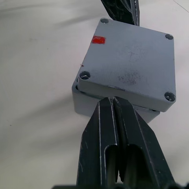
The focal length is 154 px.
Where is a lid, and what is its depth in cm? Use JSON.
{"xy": [131, 71], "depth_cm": 11.1}
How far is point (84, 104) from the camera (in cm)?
14.6
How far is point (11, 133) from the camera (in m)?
0.131
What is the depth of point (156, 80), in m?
0.109
